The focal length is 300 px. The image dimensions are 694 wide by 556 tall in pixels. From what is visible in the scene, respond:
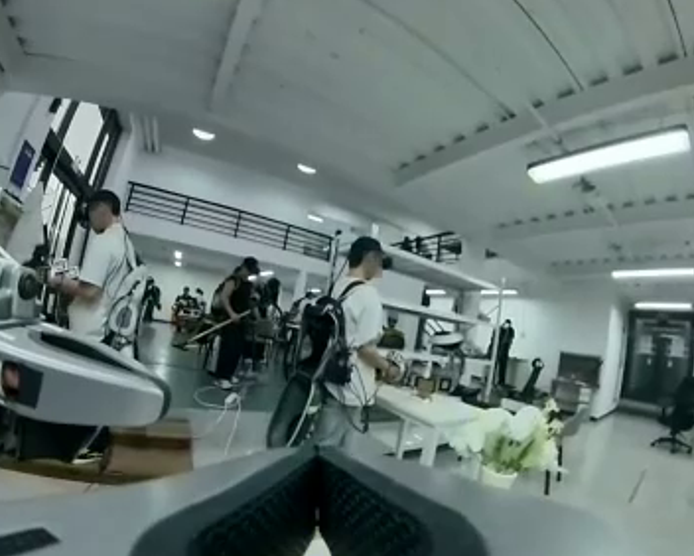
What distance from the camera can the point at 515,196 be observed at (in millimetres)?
3157

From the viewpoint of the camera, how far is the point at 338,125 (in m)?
2.541

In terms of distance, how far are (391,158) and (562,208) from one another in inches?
85.62

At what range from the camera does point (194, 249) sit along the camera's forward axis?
17.175ft

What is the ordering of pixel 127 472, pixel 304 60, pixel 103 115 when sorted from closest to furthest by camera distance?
1. pixel 127 472
2. pixel 304 60
3. pixel 103 115

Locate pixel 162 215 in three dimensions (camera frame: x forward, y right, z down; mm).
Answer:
(5256, -3655, -1295)

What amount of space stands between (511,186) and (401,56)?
1946 mm

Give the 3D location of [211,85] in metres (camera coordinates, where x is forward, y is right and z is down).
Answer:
(2.022, -1.049, -1.557)

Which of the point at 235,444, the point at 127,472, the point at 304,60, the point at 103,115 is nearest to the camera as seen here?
the point at 127,472

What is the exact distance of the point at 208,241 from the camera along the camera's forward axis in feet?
17.253

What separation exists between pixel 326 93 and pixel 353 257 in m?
1.478

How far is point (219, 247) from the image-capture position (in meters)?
5.270

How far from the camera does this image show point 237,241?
527.2 centimetres

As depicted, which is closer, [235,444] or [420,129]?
[235,444]

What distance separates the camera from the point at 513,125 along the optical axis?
2.036m

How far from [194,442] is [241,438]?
1.418ft

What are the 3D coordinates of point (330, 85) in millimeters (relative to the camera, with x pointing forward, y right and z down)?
(2081, -112, -1484)

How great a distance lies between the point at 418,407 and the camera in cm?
171.1

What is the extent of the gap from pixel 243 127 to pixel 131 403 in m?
2.678

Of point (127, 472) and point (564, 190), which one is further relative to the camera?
point (564, 190)

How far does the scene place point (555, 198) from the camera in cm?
299.1

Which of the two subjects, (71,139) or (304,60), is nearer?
(304,60)

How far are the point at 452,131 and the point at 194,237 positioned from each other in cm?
480.6
